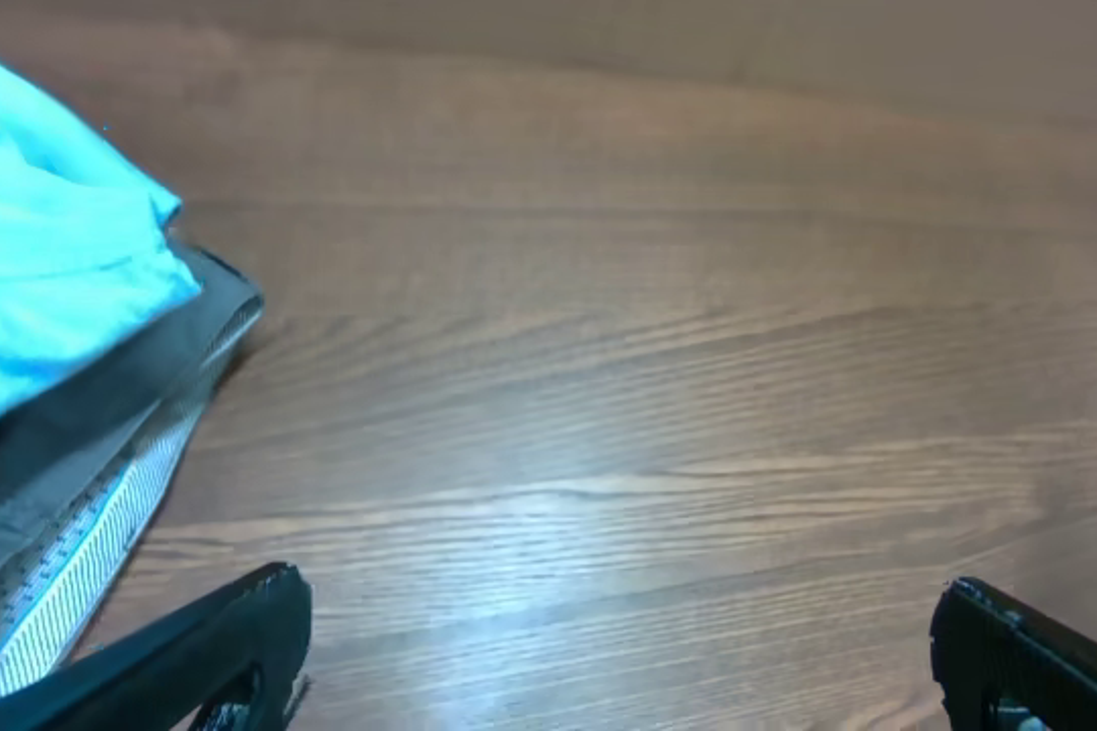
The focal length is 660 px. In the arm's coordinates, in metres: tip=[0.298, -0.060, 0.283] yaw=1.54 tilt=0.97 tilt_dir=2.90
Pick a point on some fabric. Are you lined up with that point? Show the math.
Fabric: at (80, 275)
Spot straight below the gripper: (457, 676)
Gap right in the picture ≈ -0.160 m
Gap up in the picture ≈ 0.122 m
Picture right, in the arm's axes = (cos(yaw), sin(yaw)) = (cos(1.54), sin(1.54)) = (0.031, 1.000)
Picture up, in the arm's axes = (-sin(yaw), cos(yaw)) = (-1.000, 0.031)
Move = gap right × picture right + gap up × picture up = -0.160 × (0.031, 1.000) + 0.122 × (-1.000, 0.031) = (-0.127, -0.156) m
Target = tip + move = (0.298, -0.060) + (-0.127, -0.156) = (0.171, -0.216) m
Distance to move = √((-0.127)² + (-0.156)²) = 0.201 m
Lined up (within 0.02 m)? 0.201 ≥ 0.02, so no
